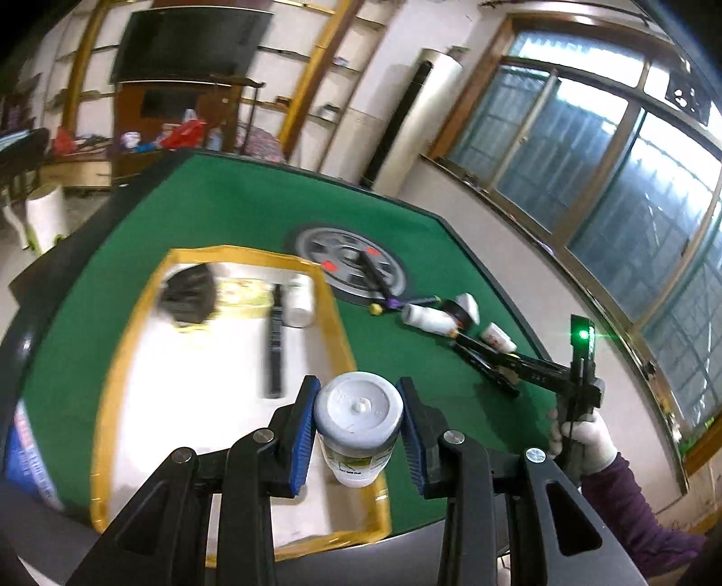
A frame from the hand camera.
Which is at a greater distance from the camera, the white bottle at column 302, row 295 or the grey cap at column 358, row 426?
white bottle
Depth of the surface at column 171, row 373 from the viewer? Use cm.
19.6
What depth would a depth sensor at the camera report for the black brush at column 189, row 293? Use cm.
22.9
depth from camera for the black bar at column 275, row 342
Use cm.
25.5
